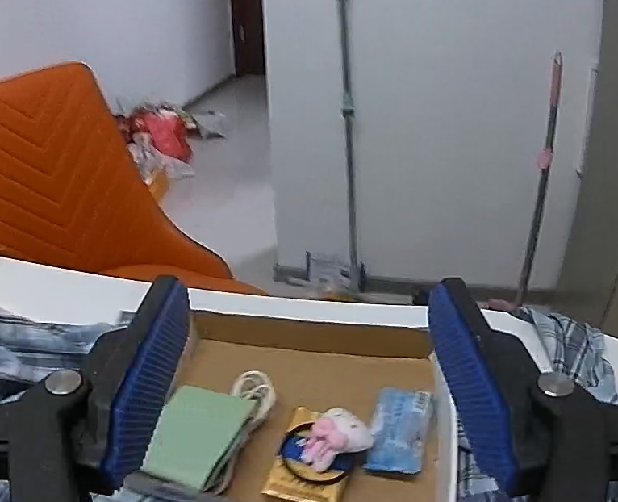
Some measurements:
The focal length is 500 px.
The distance from the camera to the spot at pixel (454,25) exceeds that to the spot at pixel (594,357) by 75.6 cm.
Of the spot at pixel (384,14) and the spot at pixel (318,113), the one in front from the camera's view is the spot at pixel (384,14).
Along the camera's viewing axis, the spot at pixel (423,374) is 44.0 cm out.
The segment joining the spot at pixel (384,14) and the spot at pixel (594,357) has a length of 108.7 cm.
Comparing the spot at pixel (578,98) and the spot at pixel (464,224), the smaller distance from the camera belongs to the spot at pixel (578,98).
